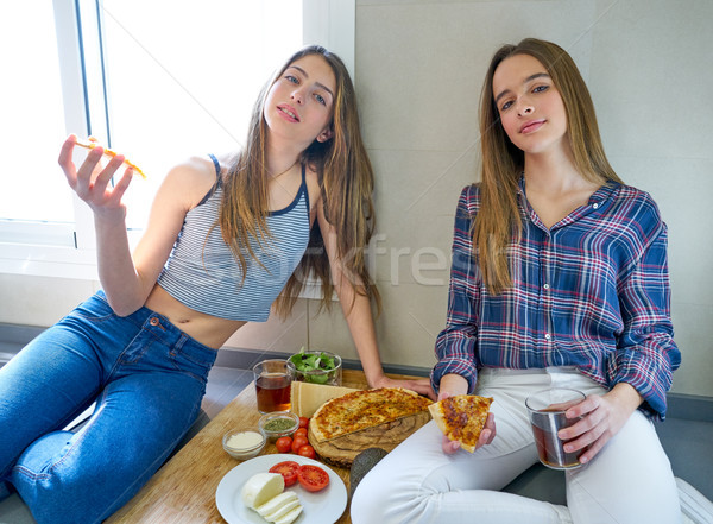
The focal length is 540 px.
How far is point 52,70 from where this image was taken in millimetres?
1943

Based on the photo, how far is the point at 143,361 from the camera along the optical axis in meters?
1.43

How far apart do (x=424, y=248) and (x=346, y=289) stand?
0.28 m

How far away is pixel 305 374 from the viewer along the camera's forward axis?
1.54 meters

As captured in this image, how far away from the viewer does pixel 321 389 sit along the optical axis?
1512 millimetres

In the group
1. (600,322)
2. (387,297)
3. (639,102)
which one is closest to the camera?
(600,322)

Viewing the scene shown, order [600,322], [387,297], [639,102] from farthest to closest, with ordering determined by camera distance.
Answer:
[387,297], [639,102], [600,322]

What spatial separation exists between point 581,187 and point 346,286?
2.40 ft

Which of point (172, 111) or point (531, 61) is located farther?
point (172, 111)

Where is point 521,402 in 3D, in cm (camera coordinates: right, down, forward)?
(38, 32, 123)

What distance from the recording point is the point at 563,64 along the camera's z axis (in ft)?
4.25

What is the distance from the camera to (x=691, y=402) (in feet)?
5.21

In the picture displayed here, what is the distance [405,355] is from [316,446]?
536 mm

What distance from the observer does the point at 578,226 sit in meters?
1.24

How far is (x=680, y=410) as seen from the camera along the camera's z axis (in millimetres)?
1601

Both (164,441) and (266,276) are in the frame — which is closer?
(164,441)

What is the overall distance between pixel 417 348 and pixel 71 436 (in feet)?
3.29

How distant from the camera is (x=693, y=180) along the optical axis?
1.48 meters

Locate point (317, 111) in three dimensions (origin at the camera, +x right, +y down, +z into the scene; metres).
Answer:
(-0.11, -0.42, 1.50)

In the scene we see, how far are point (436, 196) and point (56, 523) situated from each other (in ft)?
4.10

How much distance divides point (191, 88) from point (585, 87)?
1.20m

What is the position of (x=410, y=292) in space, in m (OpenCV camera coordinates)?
(0.17, 0.10, 1.72)

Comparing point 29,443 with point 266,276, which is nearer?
point 29,443
